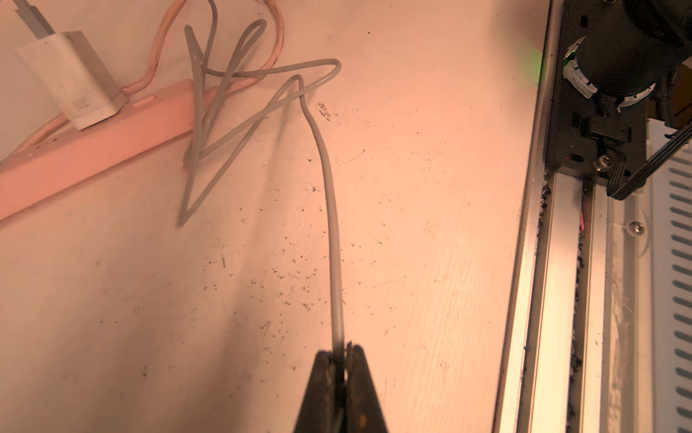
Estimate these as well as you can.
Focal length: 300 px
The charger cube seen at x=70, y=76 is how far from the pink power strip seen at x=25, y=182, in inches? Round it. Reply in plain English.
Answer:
I get 3 in.
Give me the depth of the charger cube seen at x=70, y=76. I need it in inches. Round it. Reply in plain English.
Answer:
Maybe 8 in.
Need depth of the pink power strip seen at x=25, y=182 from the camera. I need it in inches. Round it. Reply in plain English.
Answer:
I'd estimate 8 in.
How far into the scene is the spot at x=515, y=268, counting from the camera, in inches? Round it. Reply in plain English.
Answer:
Somewhere near 9 in.
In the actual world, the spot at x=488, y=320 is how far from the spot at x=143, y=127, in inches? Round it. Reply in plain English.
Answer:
I get 11 in.
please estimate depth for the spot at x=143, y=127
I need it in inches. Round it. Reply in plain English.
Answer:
Depth: 9 in.
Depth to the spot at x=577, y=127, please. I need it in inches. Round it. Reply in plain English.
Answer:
I'd say 10 in.
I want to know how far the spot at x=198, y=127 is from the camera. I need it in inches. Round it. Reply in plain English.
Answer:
Looks like 10 in.
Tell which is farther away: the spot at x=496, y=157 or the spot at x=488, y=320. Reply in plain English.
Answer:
The spot at x=496, y=157, I'd say.
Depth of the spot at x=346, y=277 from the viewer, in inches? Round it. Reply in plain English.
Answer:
The depth is 9 in.
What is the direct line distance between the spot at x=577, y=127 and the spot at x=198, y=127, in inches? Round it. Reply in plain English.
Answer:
Estimated: 13 in.
